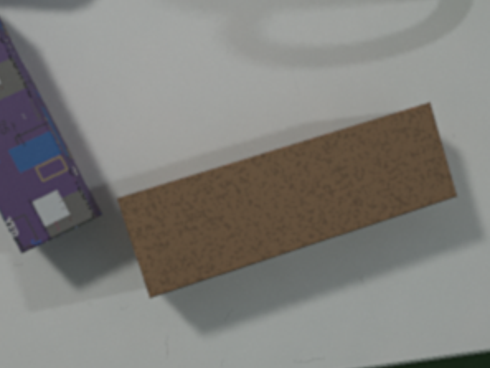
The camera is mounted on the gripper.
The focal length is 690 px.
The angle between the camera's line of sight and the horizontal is 84°.
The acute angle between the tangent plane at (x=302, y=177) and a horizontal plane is 0°.
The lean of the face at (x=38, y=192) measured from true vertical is 90°.
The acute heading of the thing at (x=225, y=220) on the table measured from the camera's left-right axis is 17°.
